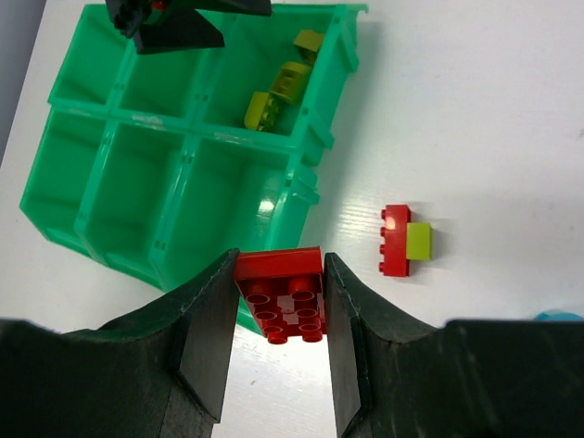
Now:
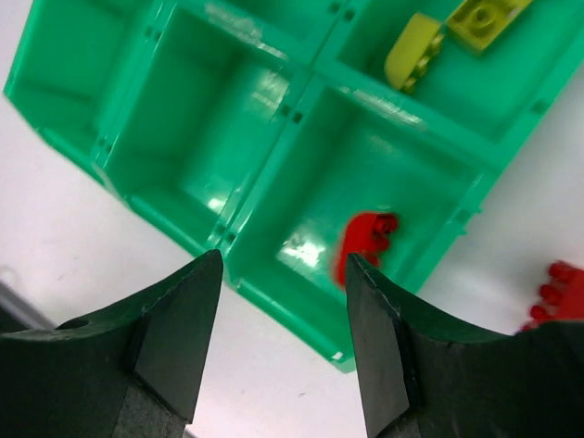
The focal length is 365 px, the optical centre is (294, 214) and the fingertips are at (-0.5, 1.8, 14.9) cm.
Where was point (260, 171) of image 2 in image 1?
[174, 197]
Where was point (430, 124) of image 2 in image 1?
[255, 138]
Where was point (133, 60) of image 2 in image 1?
[97, 160]
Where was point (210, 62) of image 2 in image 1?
[153, 157]
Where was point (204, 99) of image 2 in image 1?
[151, 181]
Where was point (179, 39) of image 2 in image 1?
[124, 142]
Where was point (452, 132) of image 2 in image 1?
[266, 138]
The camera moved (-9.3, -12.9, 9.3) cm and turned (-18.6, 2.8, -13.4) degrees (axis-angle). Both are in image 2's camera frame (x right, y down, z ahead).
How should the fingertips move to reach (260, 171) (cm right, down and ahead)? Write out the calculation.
Match in image 1: (174, 197)
Lens distortion: small
Without the rotation = (174, 197) rotated by (18.6, -2.8, 13.4) degrees = (165, 38)
Parallax in y = 38 − 171 = -133 px
Pixels from centre = 38 − 214 = -176 px
Depth = (focal length × move down − pixels from centre × move ahead) / parallax = (365 × (-12.9) − (-176) × 9.3) / (-133) = (-4708.5 − (-1636.8)) / (-133) = -3071.7 / (-133) = 23.1 cm
Right of the camera = (x − centre x) × depth / focal length = (260 − 294) × 23.1 / 365 = -2.2 cm
Down from the camera = (y − centre y) × depth / focal length = (171 − 214) × 23.1 / 365 = -2.7 cm
From the fingertips = (right, down, depth) − fingertips = (-2.2, -2.7, 23.1) − (-0.5, 1.8, 14.9) = (-1.7, -4.5, 8.2) cm
Between the fingers? no
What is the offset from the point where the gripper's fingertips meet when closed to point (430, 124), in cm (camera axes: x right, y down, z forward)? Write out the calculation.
Match in image 1: (255, 138)
Lens distortion: small
Without the rotation = (255, 138) rotated by (18.6, -2.8, 13.4) degrees = (267, -10)
Parallax in x = 267 − 430 = -163 px
Pixels from centre = 267 − 294 = -27 px
Depth = (focal length × move right − pixels from centre × move ahead) / parallax = (365 × (-9.3) − (-27) × 9.3) / (-163) = (-3394.5 − (-251.1)) / (-163) = -3143.4 / (-163) = 19.3 cm
Right of the camera = (x − centre x) × depth / focal length = (430 − 294) × 19.3 / 365 = 7.2 cm
Down from the camera = (y − centre y) × depth / focal length = (124 − 214) × 19.3 / 365 = -4.8 cm
From the fingertips = (right, down, depth) − fingertips = (7.2, -4.8, 19.3) − (-0.5, 1.8, 14.9) = (7.7, -6.6, 4.4) cm
Between the fingers? no
